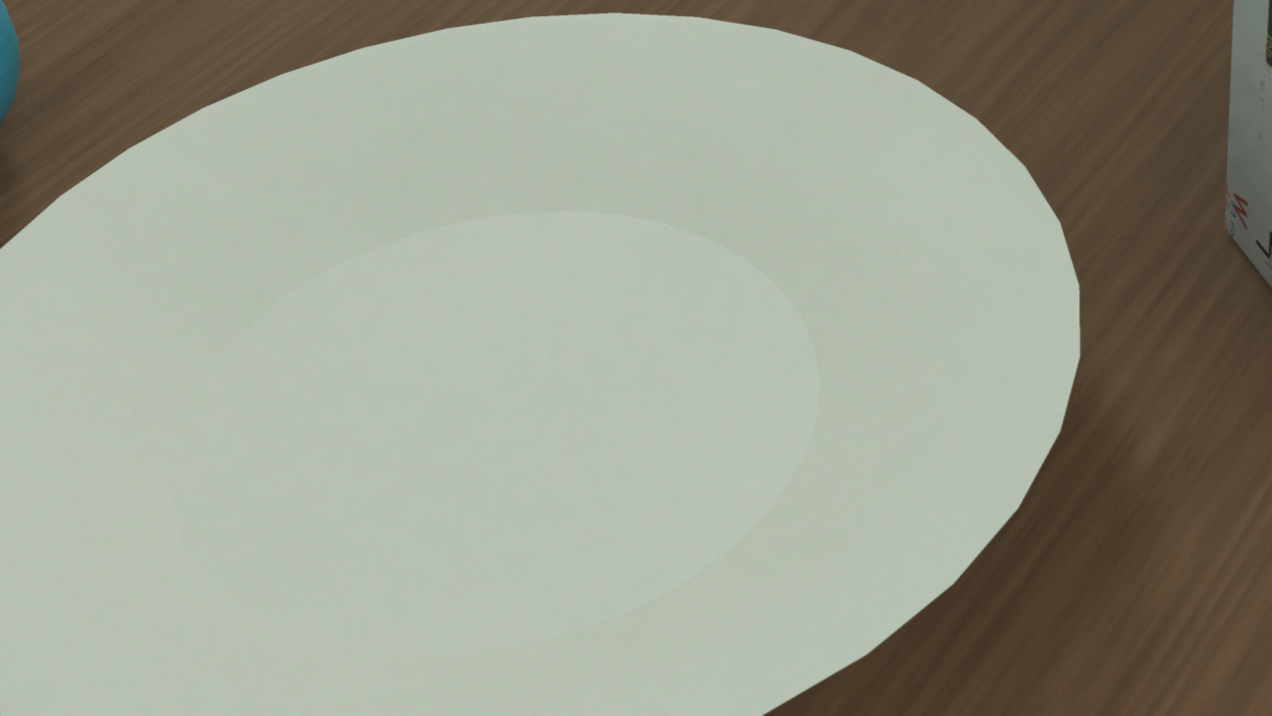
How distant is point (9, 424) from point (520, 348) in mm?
81

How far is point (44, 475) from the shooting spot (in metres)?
0.329

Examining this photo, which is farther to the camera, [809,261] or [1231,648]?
[809,261]

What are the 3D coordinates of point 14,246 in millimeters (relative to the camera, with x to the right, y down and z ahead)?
(-106, -19, 364)

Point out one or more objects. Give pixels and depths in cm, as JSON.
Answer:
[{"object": "plate", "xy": [520, 382], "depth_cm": 34.2}]

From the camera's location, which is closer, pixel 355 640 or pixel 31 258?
pixel 355 640

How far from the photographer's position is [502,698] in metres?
0.282

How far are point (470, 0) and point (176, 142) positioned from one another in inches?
3.41

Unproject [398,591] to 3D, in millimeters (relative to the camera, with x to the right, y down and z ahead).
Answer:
(-34, 34, 310)

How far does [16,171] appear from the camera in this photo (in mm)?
420

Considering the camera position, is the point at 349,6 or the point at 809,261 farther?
the point at 349,6

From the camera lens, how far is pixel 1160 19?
1.322 ft

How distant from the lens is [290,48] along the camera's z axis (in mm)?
441

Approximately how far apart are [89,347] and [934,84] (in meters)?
0.160

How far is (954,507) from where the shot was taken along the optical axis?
288 mm

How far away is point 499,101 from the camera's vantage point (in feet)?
1.275

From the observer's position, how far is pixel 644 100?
0.382 m

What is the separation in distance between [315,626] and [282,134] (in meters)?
0.113
